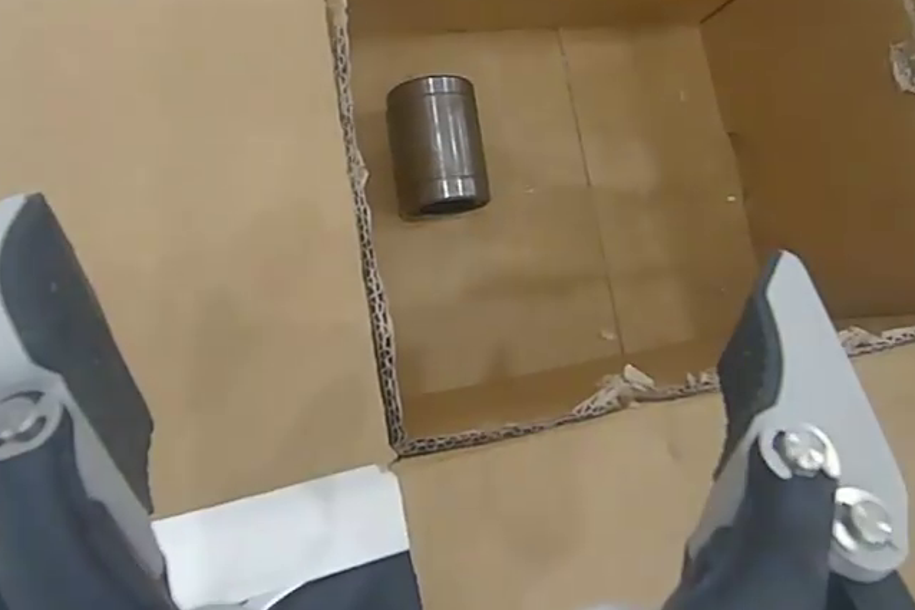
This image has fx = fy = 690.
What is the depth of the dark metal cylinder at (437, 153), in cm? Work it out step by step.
True size ≈ 7.6 cm
Endpoints: (425, 76), (447, 213)
Size in pixels = √((447 − 425)² + (213 − 76)²) = 139 px
Depth = focal length × true size ÷ size in pixels = 690 × 7.6 ÷ 139 = 37.7 cm
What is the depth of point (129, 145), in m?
0.209
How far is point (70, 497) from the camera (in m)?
0.074
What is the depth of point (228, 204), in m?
0.220
